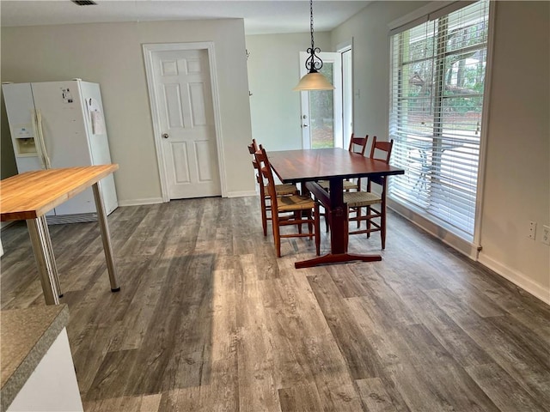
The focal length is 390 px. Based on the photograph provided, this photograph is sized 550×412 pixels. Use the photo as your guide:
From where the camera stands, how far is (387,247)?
3.32 m

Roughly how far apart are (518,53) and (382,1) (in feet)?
7.21

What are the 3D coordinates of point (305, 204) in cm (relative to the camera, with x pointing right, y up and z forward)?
(25, 1, 315)

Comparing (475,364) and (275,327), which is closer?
(475,364)

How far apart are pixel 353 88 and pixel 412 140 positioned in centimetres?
177

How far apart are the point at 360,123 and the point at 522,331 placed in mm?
3675

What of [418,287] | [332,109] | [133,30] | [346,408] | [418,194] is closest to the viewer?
[346,408]

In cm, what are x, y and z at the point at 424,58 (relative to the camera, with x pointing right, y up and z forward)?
(136, 135, 357)

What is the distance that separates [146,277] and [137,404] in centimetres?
136

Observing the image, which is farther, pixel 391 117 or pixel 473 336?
pixel 391 117

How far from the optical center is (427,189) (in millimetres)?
3691

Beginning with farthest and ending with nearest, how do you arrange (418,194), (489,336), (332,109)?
(332,109)
(418,194)
(489,336)

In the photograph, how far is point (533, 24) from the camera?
2.27 metres

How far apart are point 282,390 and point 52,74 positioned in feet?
15.7

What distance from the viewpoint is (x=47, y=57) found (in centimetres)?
473

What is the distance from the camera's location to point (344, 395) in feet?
5.57

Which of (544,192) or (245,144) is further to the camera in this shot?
(245,144)

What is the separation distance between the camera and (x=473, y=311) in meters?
2.29

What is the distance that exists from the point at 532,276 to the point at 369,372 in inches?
54.4

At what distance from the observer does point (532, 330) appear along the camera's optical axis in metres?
2.08

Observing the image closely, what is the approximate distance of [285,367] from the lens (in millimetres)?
1891

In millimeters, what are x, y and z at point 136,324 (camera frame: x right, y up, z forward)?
(-828, -710, 2330)

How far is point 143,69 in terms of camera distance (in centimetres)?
491
